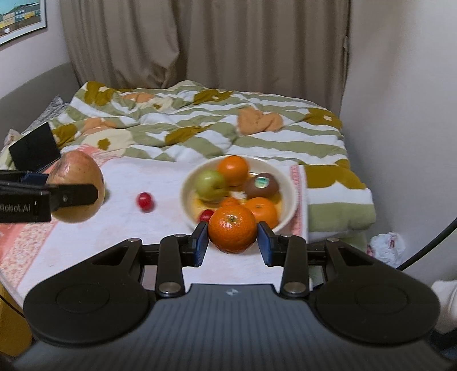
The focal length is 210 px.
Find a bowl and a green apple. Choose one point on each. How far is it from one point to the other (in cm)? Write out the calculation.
Bowl: at (257, 165), depth: about 42.3 cm
Green apple: at (210, 182), depth: about 35.0 cm
Gap across the image: about 9.2 cm
Depth gap = 42.3 - 35.0 = 7.3 cm
Straight-line distance = sqrt(gap across the image^2 + depth gap^2) = sqrt(9.2^2 + 7.3^2) = 11.7 cm
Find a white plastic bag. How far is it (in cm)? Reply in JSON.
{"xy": [384, 247], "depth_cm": 55.3}
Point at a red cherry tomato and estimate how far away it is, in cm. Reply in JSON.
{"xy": [145, 201], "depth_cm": 35.8}
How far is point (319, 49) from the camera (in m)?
1.139
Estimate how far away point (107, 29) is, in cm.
109.5
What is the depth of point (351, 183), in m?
0.525
